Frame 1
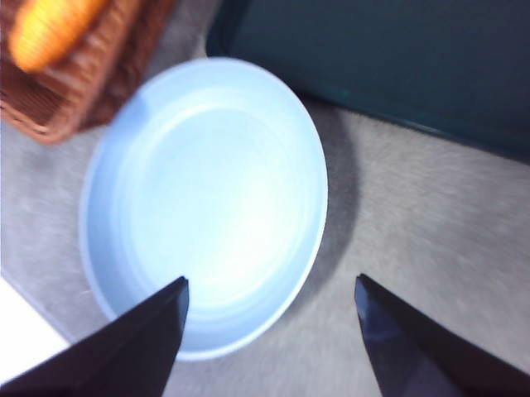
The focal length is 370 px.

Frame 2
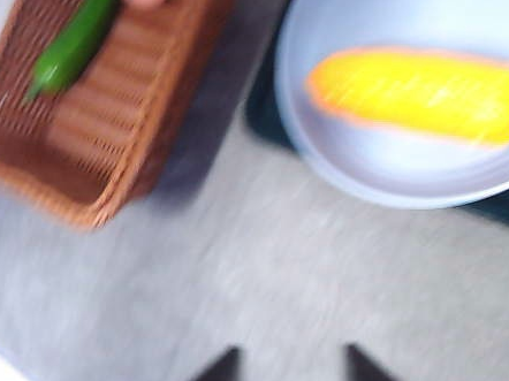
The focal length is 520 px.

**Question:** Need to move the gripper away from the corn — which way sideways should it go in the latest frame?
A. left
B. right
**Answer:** A.

